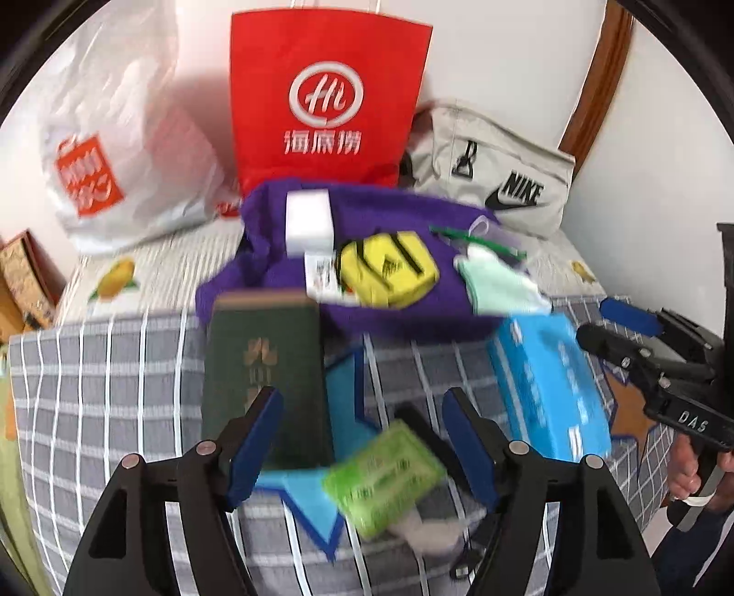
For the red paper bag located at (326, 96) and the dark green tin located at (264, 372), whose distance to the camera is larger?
Probably the red paper bag.
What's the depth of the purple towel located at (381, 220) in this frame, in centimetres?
Depth: 35.6 centimetres.
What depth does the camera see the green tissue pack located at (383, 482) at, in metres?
It's 0.162 metres away.
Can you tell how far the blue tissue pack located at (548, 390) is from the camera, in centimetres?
About 18.9 centimetres.
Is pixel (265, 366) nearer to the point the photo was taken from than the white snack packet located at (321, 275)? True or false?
True.
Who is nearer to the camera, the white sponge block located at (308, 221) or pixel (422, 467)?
Pixel (422, 467), it seems.
